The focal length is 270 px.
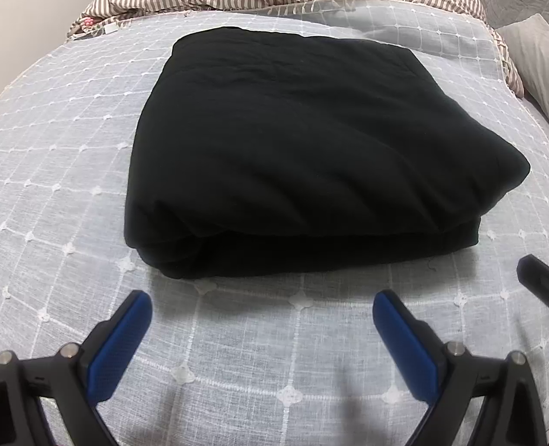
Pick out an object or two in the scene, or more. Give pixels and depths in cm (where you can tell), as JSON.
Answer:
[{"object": "bed cover", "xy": [34, 188]}, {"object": "folded black garment", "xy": [307, 149], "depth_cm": 14.2}]

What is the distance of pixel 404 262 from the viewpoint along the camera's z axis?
7.39 inches

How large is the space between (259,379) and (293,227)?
96 mm

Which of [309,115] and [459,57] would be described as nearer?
[309,115]

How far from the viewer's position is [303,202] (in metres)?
0.135

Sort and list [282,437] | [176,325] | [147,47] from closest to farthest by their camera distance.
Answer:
[282,437] → [176,325] → [147,47]

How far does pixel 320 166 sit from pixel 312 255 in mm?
63

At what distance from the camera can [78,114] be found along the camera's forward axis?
30.5cm

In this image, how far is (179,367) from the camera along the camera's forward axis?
0.142 metres

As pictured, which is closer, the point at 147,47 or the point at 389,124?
the point at 389,124

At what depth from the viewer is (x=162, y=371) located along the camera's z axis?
0.456ft

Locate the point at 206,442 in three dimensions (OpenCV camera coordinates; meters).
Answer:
(-0.040, 0.135, 0.116)

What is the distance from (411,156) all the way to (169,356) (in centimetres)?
20.6

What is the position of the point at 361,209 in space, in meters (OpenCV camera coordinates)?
(0.048, -0.007, 0.141)

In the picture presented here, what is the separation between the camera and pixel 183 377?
14.0 centimetres

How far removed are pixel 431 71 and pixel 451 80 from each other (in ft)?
0.171

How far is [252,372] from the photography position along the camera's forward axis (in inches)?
5.69

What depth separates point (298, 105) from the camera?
0.172 m
